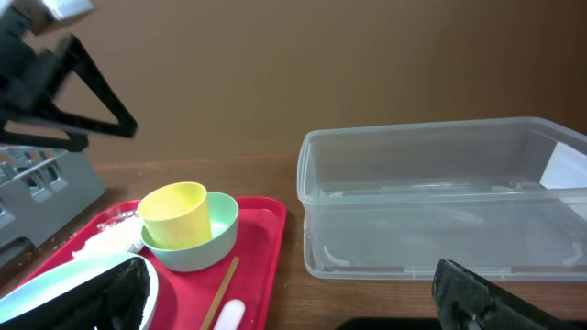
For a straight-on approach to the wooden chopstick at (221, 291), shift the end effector 7.4 centimetres to the left and 18.1 centimetres down.
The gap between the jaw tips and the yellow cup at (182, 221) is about 24.1 centimetres.
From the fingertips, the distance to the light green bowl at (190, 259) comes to 26.5 centimetres.
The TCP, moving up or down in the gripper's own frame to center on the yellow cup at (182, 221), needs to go 11.0 centimetres down.
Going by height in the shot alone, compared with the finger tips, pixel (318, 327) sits lower.
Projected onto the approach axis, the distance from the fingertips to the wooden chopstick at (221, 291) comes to 15.6 centimetres.
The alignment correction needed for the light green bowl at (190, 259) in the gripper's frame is 11.1 centimetres to the left and 15.9 centimetres down.
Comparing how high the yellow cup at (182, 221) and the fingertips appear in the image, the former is higher.
